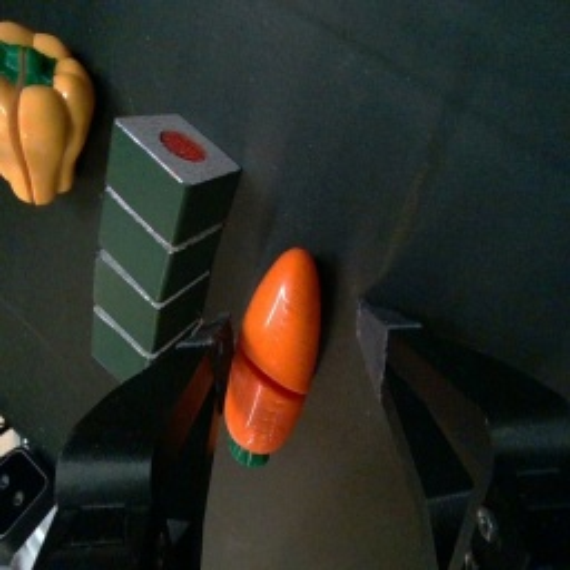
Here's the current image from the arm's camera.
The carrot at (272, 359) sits 13.4 cm from the camera.
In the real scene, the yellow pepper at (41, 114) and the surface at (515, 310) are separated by 19.5 cm, point to point.
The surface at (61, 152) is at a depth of 16.4 cm.
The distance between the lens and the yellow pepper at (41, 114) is 14.8 cm.
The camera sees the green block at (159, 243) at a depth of 13.4 cm.
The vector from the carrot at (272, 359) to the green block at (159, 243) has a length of 5.5 cm.
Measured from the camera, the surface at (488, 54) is 10.5 cm away.
